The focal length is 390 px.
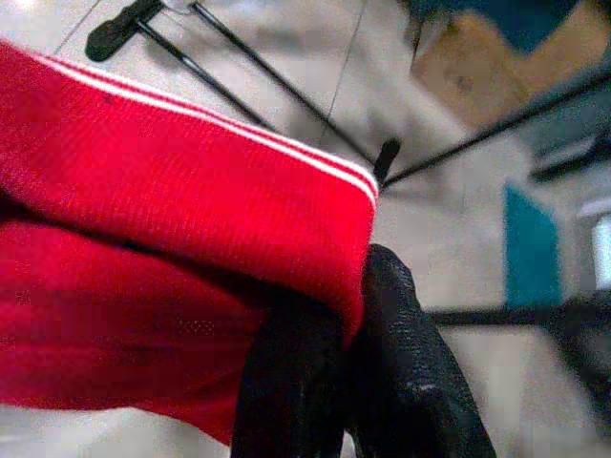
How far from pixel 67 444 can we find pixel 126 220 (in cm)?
67.8

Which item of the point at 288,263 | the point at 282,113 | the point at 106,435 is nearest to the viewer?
the point at 288,263

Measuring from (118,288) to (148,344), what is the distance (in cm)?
1.6

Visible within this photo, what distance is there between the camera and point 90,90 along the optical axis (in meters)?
0.077

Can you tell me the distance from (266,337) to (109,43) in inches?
33.63

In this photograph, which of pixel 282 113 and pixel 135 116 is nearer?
pixel 135 116

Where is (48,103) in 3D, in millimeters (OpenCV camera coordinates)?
(-47, -22, 71)

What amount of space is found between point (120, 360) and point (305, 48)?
105.0 cm

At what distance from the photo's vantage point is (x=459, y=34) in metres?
1.041

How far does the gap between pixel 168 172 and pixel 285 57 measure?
0.984 metres

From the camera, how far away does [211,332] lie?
0.076 m

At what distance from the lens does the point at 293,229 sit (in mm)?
66

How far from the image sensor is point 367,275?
76 millimetres

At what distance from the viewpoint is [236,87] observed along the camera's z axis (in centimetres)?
87.8

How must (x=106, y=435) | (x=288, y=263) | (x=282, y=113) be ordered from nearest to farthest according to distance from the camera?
(x=288, y=263)
(x=106, y=435)
(x=282, y=113)

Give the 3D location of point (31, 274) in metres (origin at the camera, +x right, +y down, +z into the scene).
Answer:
(-0.046, 0.009, 0.066)

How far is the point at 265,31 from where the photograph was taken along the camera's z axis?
3.131 feet

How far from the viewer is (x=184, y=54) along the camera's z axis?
82.8 centimetres

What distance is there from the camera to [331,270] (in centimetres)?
6.4

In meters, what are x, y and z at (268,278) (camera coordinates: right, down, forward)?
(-0.006, 0.009, 0.064)

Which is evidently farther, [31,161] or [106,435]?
[106,435]

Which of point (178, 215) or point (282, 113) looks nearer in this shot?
point (178, 215)
